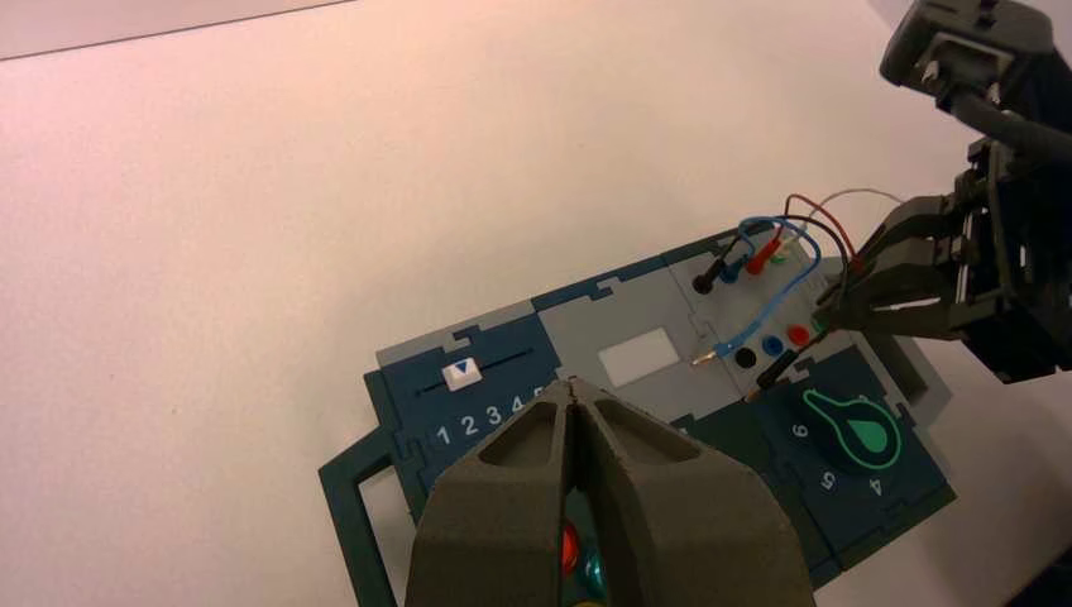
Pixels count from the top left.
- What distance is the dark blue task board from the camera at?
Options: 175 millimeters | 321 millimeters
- 321 millimeters
